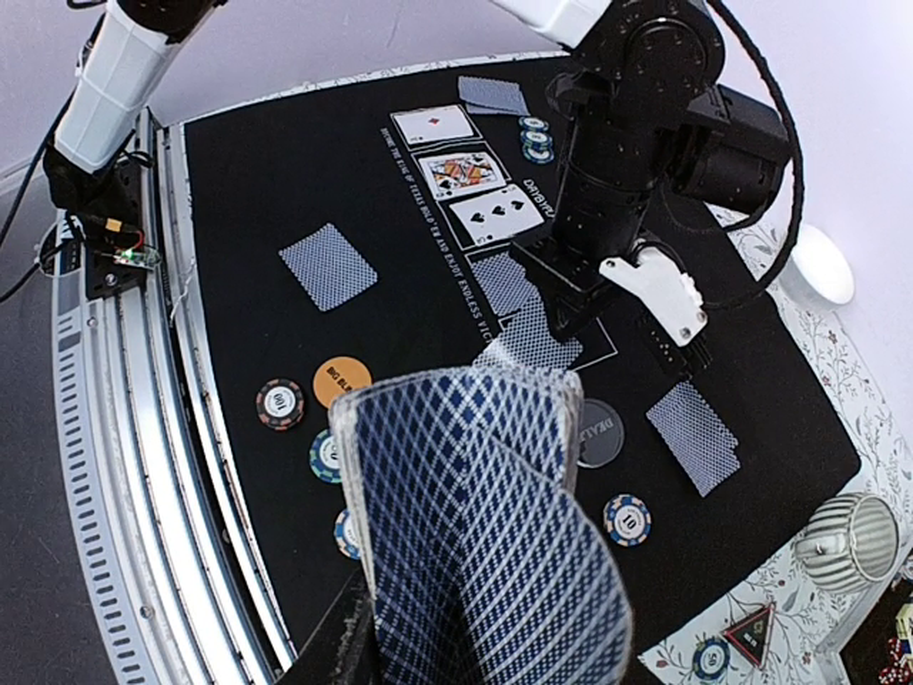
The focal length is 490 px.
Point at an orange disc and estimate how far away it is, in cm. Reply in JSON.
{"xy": [344, 374], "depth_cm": 39.6}
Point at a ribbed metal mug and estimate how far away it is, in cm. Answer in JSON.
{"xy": [848, 545], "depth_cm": 30.6}
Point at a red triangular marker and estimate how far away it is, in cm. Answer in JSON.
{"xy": [749, 635], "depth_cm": 32.8}
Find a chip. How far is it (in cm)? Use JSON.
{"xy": [629, 521], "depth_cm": 35.7}
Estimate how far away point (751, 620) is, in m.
0.336
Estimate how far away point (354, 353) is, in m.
0.407
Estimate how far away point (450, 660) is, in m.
0.067
